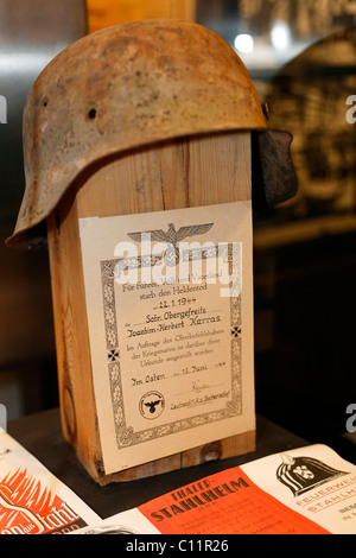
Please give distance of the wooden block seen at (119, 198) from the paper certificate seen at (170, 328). 16.3 cm
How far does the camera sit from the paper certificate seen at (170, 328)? 98.5 cm
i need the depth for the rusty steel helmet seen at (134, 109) 86.5 cm
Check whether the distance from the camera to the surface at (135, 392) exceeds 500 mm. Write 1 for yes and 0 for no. 1
